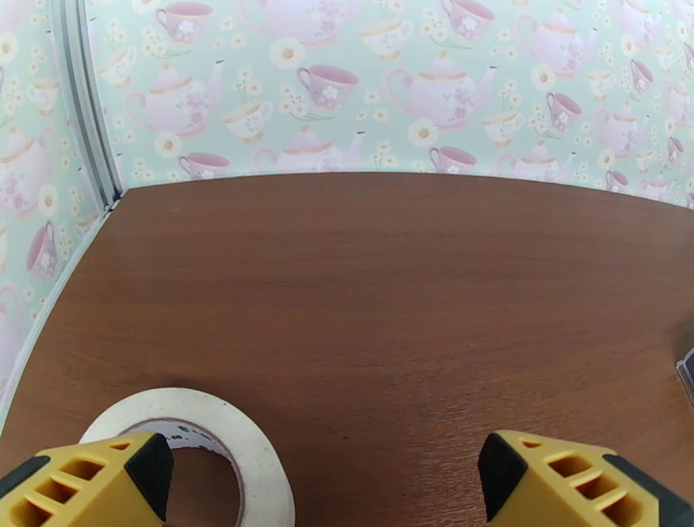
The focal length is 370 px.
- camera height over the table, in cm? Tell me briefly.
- It's 19.0 cm up.
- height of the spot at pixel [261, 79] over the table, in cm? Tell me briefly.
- Its height is 10.3 cm.
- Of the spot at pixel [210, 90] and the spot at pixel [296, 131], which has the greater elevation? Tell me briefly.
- It's the spot at pixel [210, 90].
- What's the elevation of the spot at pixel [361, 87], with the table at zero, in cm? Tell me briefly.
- Its height is 9.0 cm.
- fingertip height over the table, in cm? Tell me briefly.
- I'd estimate 9.3 cm.
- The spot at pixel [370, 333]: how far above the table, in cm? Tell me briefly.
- Its height is 0.0 cm.
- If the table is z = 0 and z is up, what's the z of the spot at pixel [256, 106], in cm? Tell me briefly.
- Its height is 7.2 cm.
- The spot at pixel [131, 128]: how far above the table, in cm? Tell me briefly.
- It's 6.8 cm up.
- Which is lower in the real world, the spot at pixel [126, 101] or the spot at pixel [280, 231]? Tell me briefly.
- The spot at pixel [280, 231] is lower.
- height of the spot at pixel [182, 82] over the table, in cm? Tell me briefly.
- It's 11.2 cm up.
